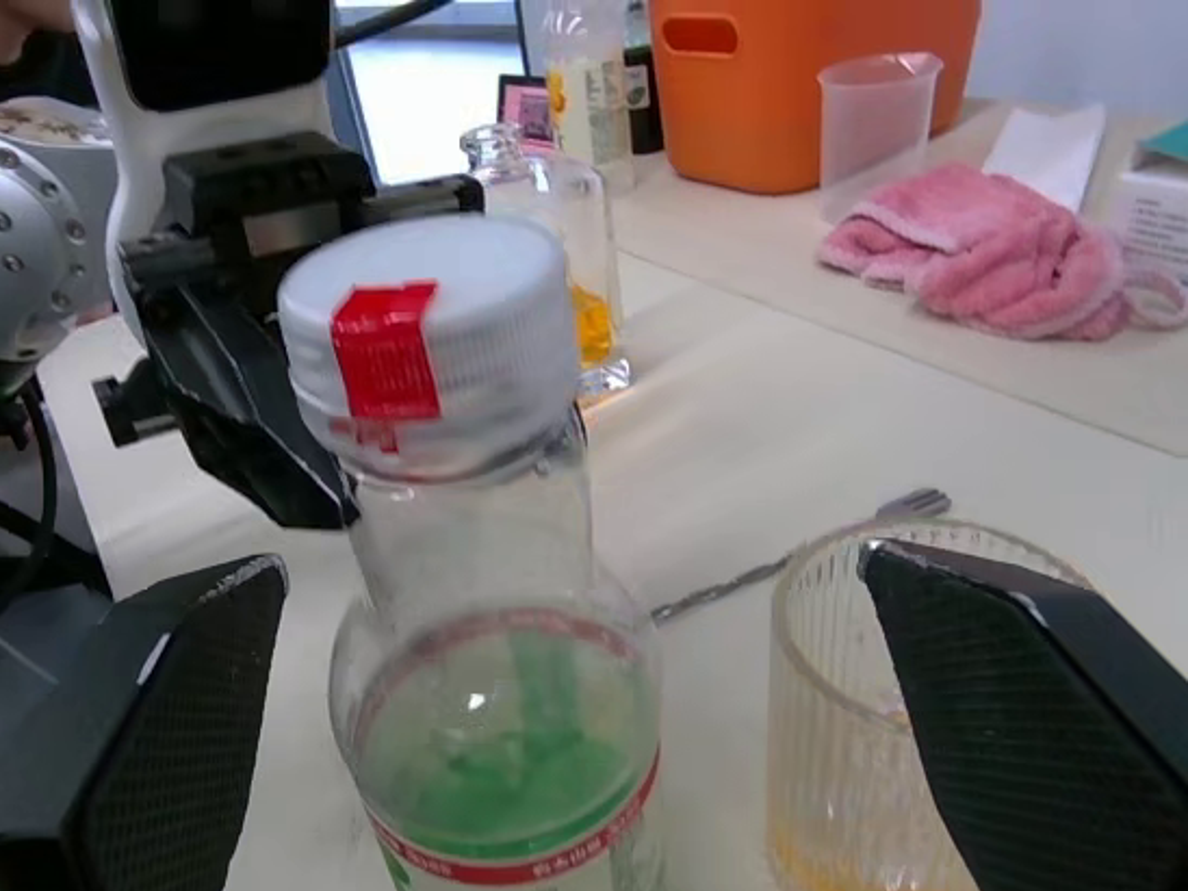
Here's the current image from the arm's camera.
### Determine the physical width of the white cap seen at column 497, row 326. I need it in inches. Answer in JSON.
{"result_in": 1.4}

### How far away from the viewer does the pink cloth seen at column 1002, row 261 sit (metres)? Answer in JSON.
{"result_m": 0.441}

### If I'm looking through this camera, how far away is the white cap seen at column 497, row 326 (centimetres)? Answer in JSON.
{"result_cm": 9.5}

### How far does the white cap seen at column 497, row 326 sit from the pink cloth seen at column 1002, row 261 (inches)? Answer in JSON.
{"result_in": 17.7}

